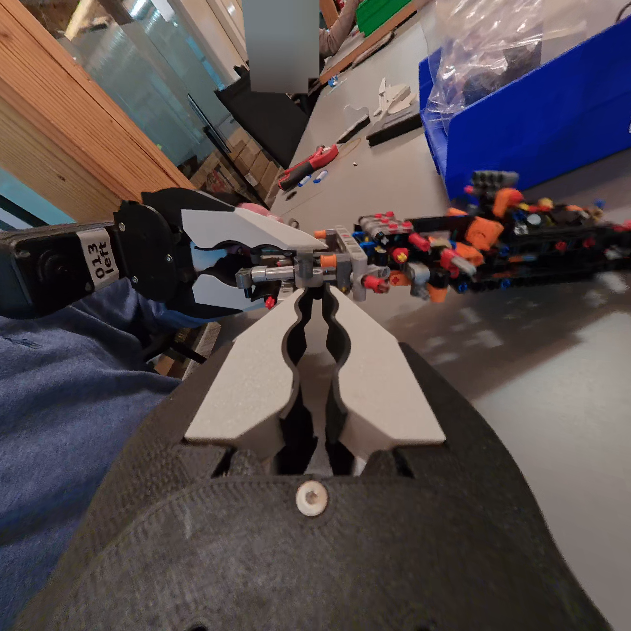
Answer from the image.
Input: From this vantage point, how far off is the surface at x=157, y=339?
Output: About 18.8 inches
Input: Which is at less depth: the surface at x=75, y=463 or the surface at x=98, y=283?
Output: The surface at x=98, y=283
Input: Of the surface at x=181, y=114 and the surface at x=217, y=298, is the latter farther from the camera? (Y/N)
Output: N
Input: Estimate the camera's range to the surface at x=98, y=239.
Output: About 7.2 inches
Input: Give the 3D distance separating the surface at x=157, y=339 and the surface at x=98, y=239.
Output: About 13.2 inches
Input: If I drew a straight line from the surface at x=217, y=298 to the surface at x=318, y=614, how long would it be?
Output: About 7.3 inches
